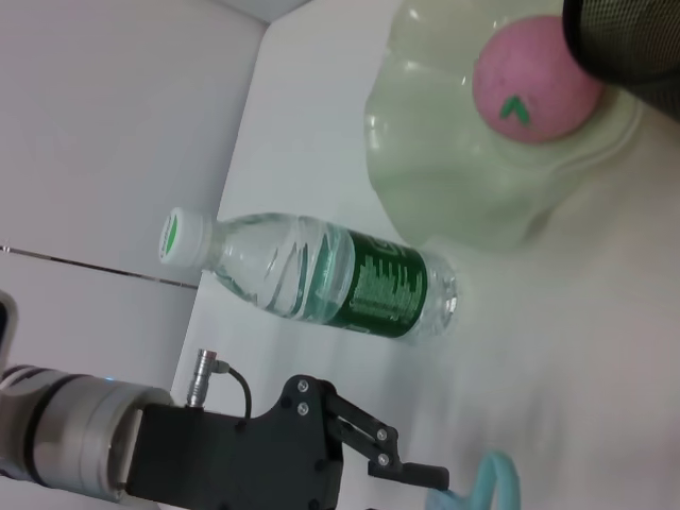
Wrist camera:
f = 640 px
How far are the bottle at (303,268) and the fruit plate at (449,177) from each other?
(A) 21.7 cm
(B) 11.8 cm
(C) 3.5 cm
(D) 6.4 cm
B
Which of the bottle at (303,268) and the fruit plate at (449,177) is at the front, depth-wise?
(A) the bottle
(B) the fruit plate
A
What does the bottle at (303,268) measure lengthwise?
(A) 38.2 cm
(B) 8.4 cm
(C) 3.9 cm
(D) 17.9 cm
D
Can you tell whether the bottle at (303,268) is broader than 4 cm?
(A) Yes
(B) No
A
